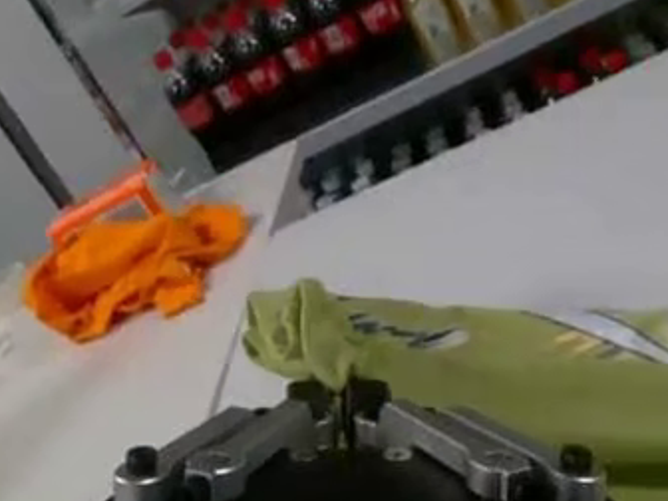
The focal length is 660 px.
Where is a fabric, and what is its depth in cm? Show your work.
Pixel: (130, 265)
Opposite edges: (24, 301), (245, 234)
Apparent span = sqrt((245 - 24)**2 + (301 - 234)**2) = 231 px
Physical span ~ 24.9 cm
Depth = focal length * physical span / apparent span = 660 * 24.9 / 231 = 71.1 cm
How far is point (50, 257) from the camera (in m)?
0.73
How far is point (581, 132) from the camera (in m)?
0.51
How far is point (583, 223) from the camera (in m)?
0.41
